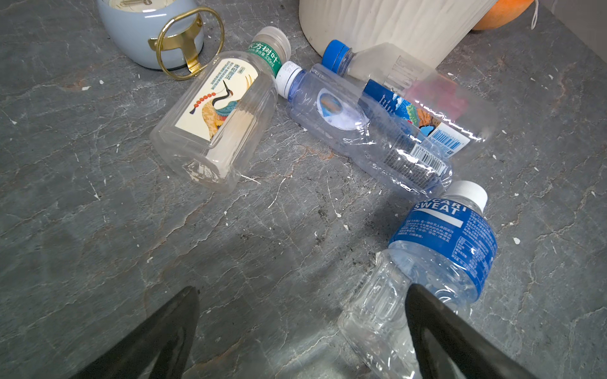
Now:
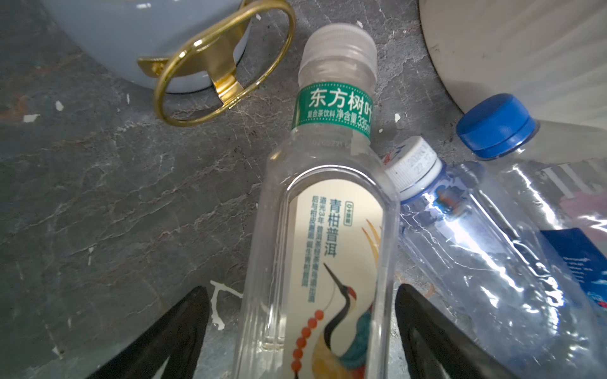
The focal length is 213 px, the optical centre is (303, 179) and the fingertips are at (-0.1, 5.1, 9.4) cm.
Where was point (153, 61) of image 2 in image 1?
[154, 39]
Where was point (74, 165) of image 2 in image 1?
[109, 107]
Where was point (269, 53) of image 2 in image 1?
[215, 50]
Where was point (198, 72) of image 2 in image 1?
[176, 48]
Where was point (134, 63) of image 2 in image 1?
[146, 42]
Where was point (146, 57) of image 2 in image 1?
[152, 39]
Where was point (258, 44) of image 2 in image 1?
[210, 47]
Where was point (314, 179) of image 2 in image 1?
[228, 58]
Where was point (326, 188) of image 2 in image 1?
[234, 60]
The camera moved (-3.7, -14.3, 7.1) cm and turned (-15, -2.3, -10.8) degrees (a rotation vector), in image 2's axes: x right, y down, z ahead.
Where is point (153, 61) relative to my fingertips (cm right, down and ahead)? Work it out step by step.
Same point in image 1: (154, 39)
Lens distortion: small, but non-square pixels can throw off triangulation
Depth by eye: about 8.9 cm
Right of the camera: about -6.3 cm
Down from the camera: about -4.6 cm
From the fingertips = (right, down, depth) - fingertips = (-6.3, -4.6, 8.9) - (-0.1, 5.1, 9.4) = (-6.2, -9.7, -0.5) cm
Between the fingers? no
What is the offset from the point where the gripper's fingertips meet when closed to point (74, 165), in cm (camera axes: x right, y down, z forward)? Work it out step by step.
Same point in image 1: (109, 107)
Lens distortion: small
Corrected for the turn = (109, 107) rotated by (15, 2.3, 10.8) degrees = (119, 0)
Disparity in y = 0 - 165 = -165 px
Pixels from centre = 0 - 179 = -179 px
Depth = (focal length * move down - pixels from centre * move ahead) / disparity = (213 * (-14.3) - (-179) * 7.1) / (-165) = (-3045.9 - (-1270.9)) / (-165) = -1775 / (-165) = 10.8 cm
Right of the camera = (x - centre x) * depth / focal length = (74 - 303) * 10.8 / 213 = -11.6 cm
Down from the camera = (y - centre y) * depth / focal length = (165 - 179) * 10.8 / 213 = -0.7 cm
From the fingertips = (right, down, depth) - fingertips = (-11.6, -0.7, 10.8) - (-0.1, 5.1, 9.4) = (-11.5, -5.8, 1.4) cm
Between the fingers? no
